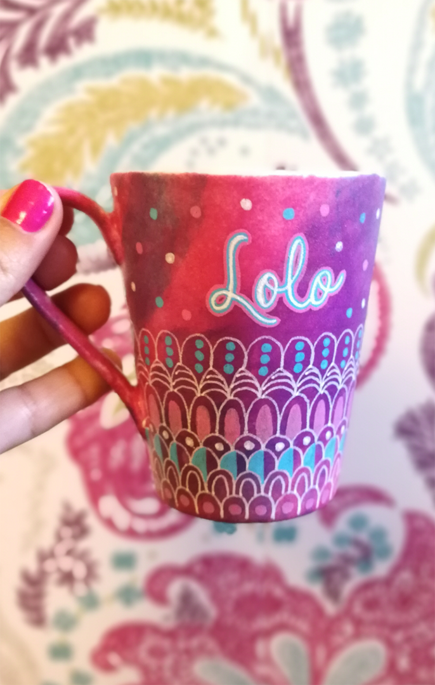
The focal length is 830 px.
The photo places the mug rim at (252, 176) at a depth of 9.0 inches.
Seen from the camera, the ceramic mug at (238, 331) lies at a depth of 9.5 inches.
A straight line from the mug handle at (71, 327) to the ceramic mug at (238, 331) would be 2.6 inches long.
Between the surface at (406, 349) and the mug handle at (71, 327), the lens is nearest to the mug handle at (71, 327).
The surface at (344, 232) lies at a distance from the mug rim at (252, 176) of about 1.3 inches.
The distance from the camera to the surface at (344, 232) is 9.4 inches.
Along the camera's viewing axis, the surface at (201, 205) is 9.1 inches out.
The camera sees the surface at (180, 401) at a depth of 10.0 inches.
